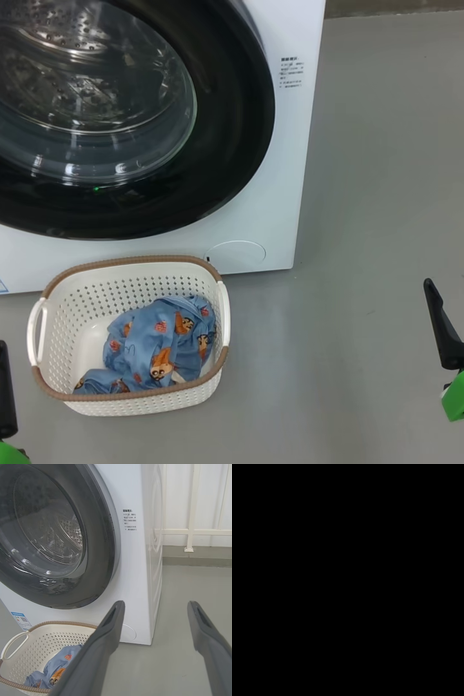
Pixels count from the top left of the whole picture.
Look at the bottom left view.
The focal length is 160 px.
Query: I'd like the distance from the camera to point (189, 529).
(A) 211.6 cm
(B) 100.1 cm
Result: B
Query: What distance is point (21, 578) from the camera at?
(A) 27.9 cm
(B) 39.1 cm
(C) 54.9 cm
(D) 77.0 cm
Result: C
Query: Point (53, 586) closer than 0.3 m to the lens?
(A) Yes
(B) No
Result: B
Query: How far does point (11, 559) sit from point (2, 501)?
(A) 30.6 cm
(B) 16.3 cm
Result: B
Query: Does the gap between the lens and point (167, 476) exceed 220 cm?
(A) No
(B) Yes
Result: A
